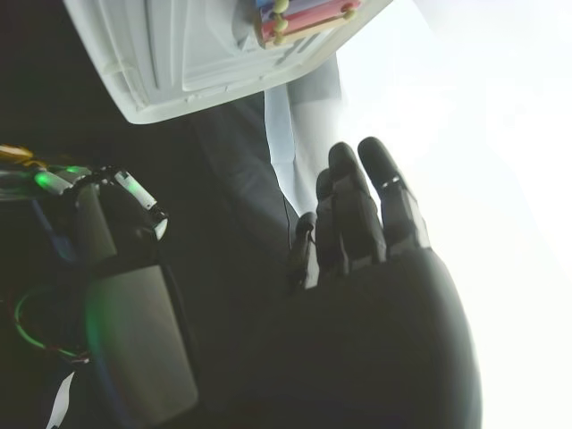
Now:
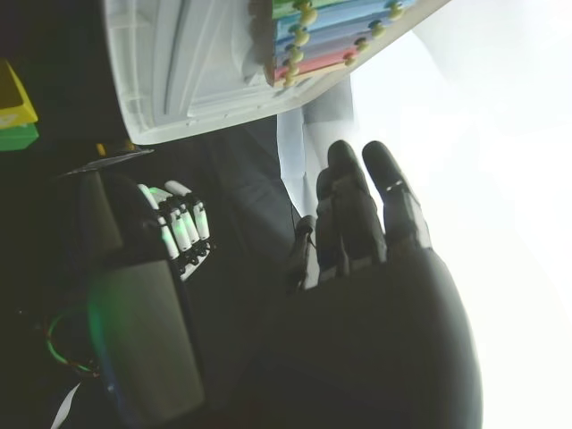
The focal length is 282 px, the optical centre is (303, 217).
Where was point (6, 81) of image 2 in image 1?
out of view
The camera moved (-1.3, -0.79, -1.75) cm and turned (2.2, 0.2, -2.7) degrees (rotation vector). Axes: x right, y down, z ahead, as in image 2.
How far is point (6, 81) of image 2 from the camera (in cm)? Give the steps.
In image 1: out of view, so can't triangulate
Depth by eye ~ 15.4 cm
